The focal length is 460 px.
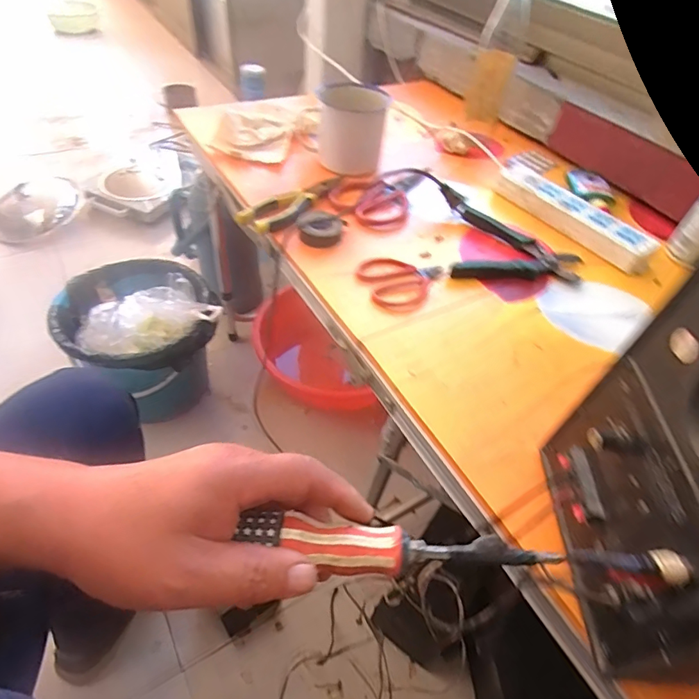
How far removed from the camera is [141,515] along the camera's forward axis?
0.661ft

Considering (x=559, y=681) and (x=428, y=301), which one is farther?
(x=559, y=681)

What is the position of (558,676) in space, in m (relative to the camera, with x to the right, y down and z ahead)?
(0.307, 0.480, 0.676)

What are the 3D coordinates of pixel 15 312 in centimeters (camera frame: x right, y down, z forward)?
(-100.5, -11.1, 138.6)

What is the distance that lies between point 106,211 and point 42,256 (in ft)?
0.753

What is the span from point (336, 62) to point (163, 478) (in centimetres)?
114.7

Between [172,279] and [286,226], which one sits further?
[172,279]

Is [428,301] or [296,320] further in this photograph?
[296,320]

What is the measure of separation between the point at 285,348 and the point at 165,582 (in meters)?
0.990

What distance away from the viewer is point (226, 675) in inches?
27.85

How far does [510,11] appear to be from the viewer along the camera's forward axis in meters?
0.658

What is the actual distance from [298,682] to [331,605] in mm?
118

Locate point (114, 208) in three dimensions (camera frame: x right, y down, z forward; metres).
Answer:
(-0.732, -0.440, 1.435)

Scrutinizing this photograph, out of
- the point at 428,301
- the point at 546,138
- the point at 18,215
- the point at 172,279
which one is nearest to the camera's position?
the point at 428,301

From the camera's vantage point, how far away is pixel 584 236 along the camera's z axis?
607 mm

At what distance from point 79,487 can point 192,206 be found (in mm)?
925

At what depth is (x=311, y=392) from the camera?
0.970m

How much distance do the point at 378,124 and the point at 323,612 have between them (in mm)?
770

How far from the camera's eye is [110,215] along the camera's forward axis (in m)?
1.433

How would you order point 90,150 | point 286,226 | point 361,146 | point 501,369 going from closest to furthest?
point 501,369 → point 286,226 → point 361,146 → point 90,150

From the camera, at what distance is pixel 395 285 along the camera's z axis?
51.7 cm

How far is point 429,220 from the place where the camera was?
62.2 centimetres

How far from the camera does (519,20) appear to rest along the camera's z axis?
674 mm
